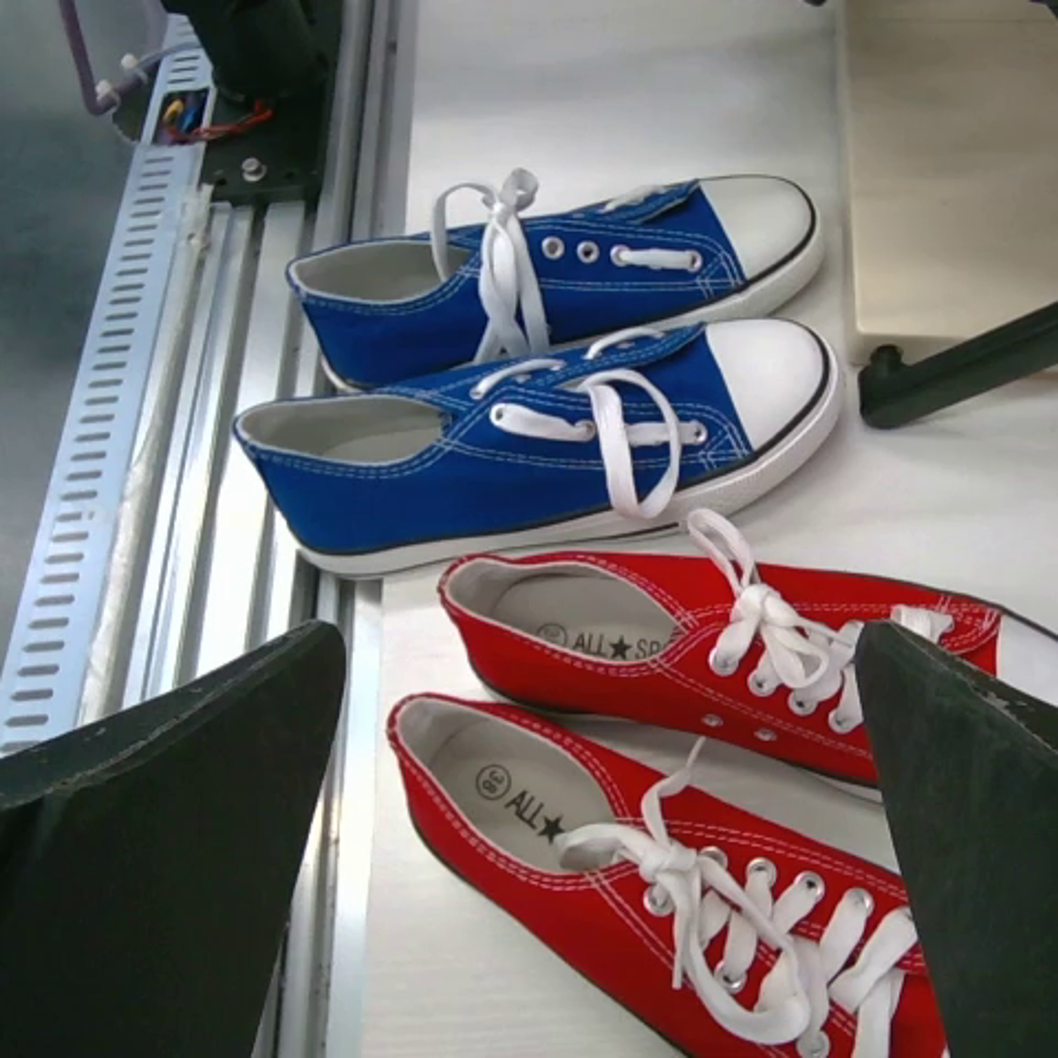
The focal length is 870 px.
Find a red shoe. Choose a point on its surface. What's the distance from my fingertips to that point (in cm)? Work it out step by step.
Where the fingertips would meet: pixel (595, 653), depth ≈ 14.9 cm
Red shoe: pixel (765, 942), depth ≈ 26.7 cm
Ahead = object depth − fingertip depth = 26.7 − 14.9 = 11.8 cm
Right of the fingertips ≈ 5.0 cm
Down from the fingertips ≈ 10.6 cm
Total distance = √(ahead² + right² + down²) = √(11.8² + 5.0² + 10.6²) = 16.6 cm
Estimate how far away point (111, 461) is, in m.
0.420
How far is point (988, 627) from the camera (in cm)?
31.8
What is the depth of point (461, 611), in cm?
29.8
